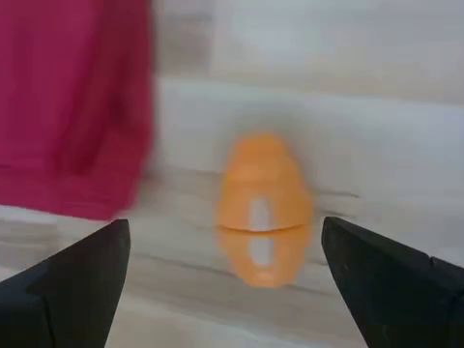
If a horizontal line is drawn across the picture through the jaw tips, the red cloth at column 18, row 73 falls above it.
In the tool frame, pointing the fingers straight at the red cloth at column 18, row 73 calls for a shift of 10 centimeters to the left and 5 centimeters up.
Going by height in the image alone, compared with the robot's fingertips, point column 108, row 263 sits lower.
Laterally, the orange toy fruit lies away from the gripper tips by 2 centimeters to the right.
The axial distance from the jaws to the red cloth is 8 centimeters.
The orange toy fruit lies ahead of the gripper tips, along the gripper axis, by 2 centimeters.
